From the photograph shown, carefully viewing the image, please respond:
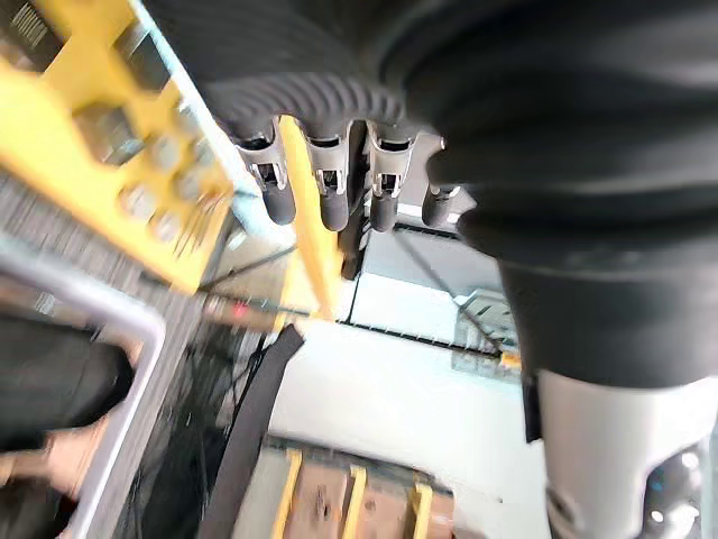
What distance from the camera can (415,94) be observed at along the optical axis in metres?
0.062

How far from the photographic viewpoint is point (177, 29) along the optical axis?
66 mm

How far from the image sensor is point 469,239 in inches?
2.71

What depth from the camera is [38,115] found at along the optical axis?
579mm

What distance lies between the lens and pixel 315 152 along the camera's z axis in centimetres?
13.2

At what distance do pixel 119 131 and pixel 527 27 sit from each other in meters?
0.908

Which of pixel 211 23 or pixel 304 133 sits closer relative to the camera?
pixel 211 23

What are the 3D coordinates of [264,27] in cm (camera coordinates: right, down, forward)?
(-1.9, -4.5, 6.2)

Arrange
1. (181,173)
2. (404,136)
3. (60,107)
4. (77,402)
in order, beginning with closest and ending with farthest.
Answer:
(404,136) < (77,402) < (60,107) < (181,173)

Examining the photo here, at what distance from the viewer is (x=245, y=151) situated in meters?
0.112

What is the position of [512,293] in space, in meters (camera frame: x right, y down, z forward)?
(0.029, 0.003, 0.068)

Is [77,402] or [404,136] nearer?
[404,136]

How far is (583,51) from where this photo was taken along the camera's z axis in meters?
0.042

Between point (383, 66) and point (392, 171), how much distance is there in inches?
3.02

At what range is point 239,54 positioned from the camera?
69mm

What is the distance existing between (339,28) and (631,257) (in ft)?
0.193

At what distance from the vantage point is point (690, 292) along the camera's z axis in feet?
0.164

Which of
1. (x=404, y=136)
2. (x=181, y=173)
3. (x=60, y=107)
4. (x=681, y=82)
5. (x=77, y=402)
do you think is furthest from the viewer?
(x=181, y=173)

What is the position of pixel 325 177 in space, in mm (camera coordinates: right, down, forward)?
(-18, -43, 148)

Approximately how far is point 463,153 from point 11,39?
0.710 meters

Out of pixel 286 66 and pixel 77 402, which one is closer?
pixel 286 66

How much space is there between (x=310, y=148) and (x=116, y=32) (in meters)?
0.821
